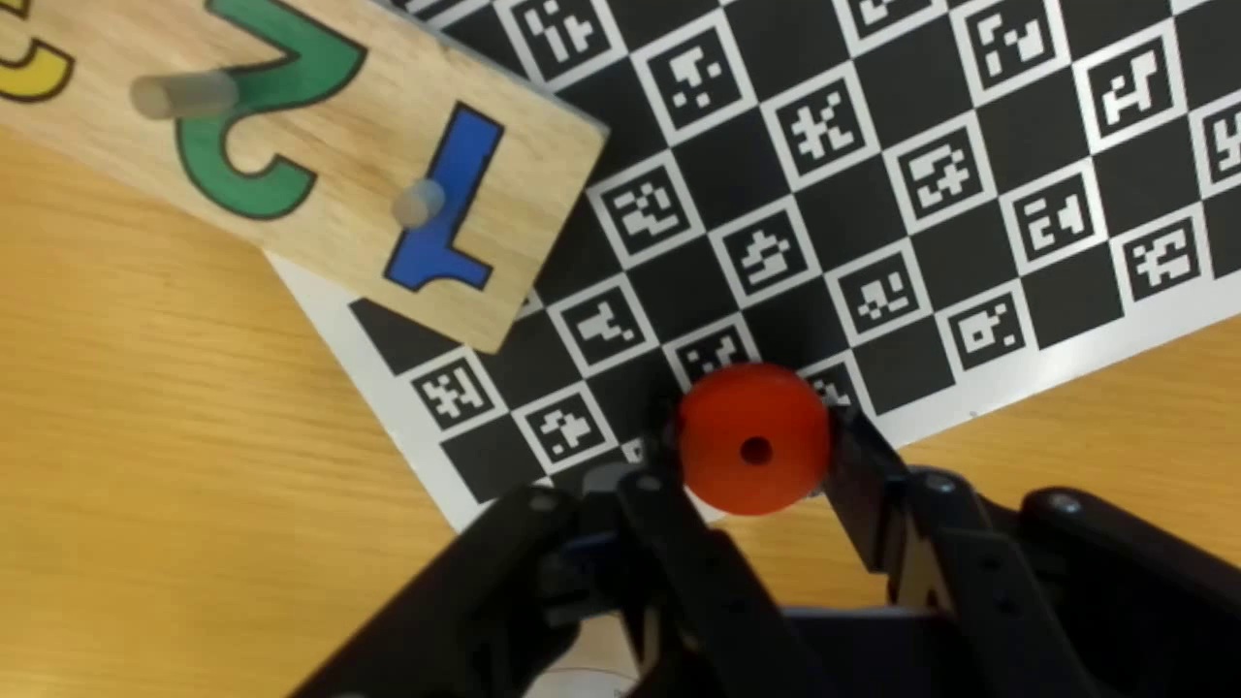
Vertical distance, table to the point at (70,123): 2 cm.
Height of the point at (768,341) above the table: 2 cm.
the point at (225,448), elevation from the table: 0 cm.
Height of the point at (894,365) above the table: 2 cm.
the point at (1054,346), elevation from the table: 2 cm.
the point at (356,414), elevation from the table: 0 cm.
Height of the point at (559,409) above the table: 2 cm.
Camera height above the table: 17 cm.
